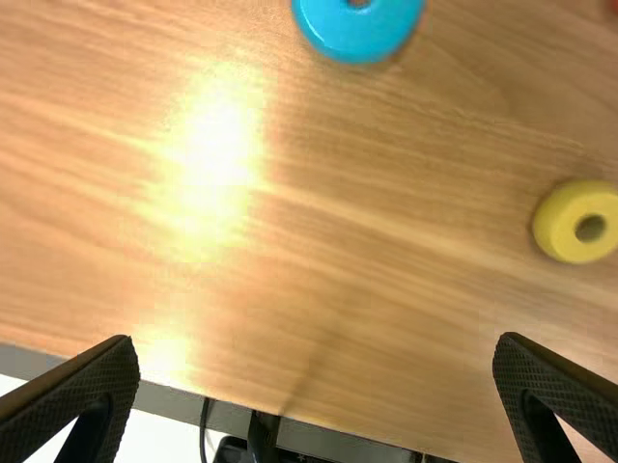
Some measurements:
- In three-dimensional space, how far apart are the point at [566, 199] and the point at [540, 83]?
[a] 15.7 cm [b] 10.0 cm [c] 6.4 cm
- c
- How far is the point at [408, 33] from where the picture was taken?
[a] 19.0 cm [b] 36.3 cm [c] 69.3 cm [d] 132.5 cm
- a
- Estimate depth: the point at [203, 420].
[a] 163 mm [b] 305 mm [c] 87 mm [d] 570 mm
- b
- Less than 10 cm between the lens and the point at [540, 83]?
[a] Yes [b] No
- b
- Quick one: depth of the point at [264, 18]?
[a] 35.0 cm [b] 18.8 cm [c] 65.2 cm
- b
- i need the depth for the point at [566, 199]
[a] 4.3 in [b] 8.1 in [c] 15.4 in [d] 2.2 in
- b
